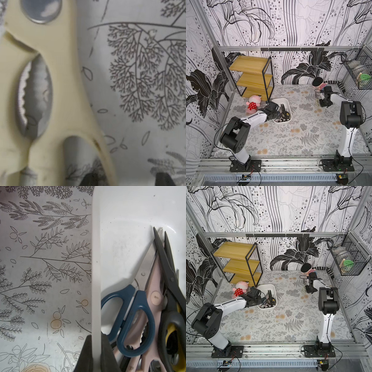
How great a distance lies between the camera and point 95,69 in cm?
9.3

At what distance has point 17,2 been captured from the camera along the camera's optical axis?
0.256 ft

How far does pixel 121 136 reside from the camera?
0.325 feet

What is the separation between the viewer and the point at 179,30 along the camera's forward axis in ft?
0.290

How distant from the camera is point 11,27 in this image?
8.0cm

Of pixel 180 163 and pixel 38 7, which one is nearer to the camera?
pixel 38 7

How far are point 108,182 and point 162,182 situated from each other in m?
0.025

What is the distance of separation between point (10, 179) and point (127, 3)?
0.087m

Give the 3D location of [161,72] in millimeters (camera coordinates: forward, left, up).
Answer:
(93, -34, 10)

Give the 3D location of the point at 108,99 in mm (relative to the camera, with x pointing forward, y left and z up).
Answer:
(96, -8, -3)

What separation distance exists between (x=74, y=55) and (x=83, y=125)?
0.028m

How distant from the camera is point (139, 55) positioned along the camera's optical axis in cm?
9.1

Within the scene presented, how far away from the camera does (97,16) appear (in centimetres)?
8.9

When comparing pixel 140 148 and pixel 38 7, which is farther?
pixel 140 148

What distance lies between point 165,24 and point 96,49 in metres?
0.035

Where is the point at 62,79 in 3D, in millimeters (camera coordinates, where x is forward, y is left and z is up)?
(84, 12, 5)

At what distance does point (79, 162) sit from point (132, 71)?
0.049 m

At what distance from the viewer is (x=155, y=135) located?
0.324 ft

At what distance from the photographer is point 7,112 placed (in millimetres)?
87

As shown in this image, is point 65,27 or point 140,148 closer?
point 65,27
